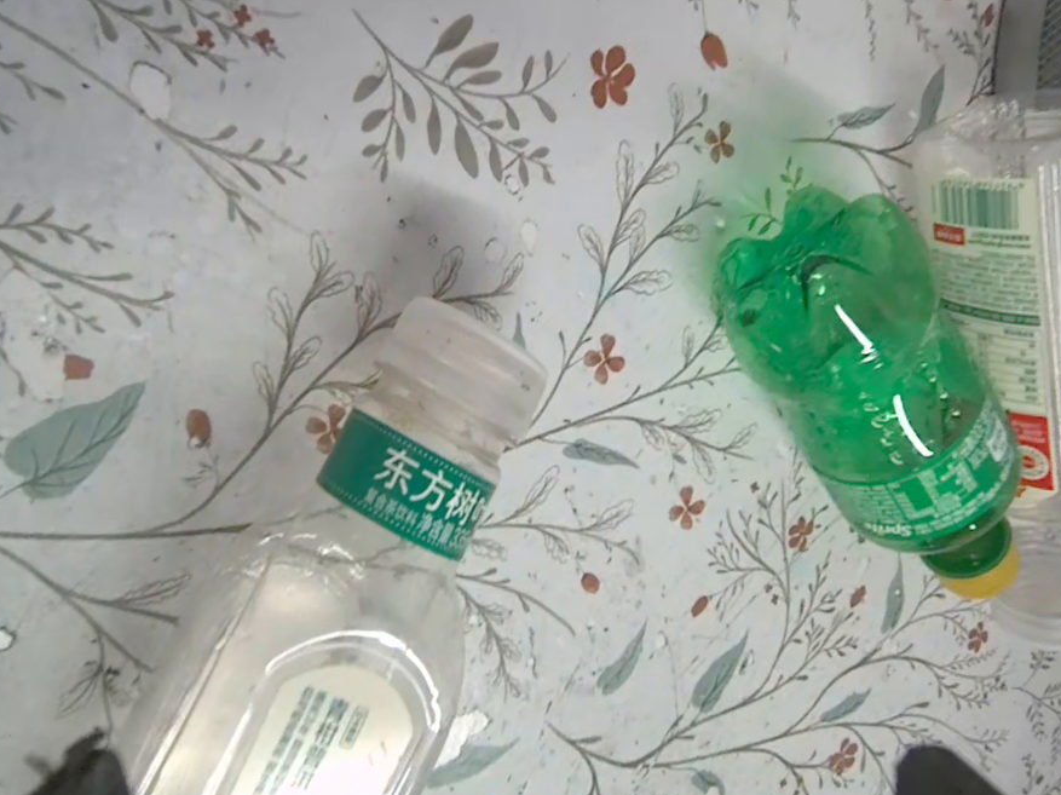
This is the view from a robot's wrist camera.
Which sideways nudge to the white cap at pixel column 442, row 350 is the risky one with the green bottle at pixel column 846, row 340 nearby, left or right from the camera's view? right
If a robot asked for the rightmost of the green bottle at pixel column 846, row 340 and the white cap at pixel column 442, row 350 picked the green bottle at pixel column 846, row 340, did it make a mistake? no
